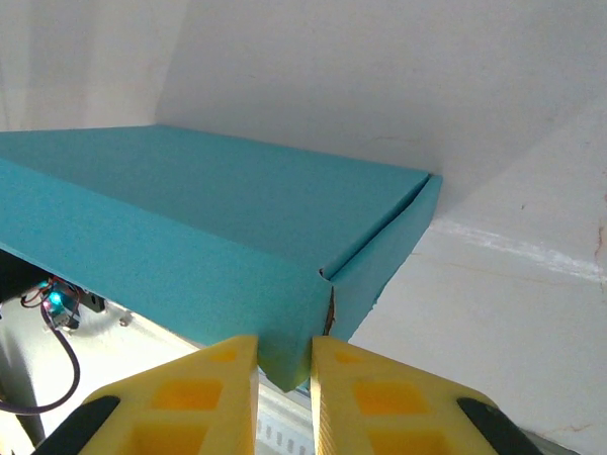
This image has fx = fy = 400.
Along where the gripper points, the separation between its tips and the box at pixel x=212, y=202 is 5 cm.
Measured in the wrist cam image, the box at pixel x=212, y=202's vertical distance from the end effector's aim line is 2 cm up.
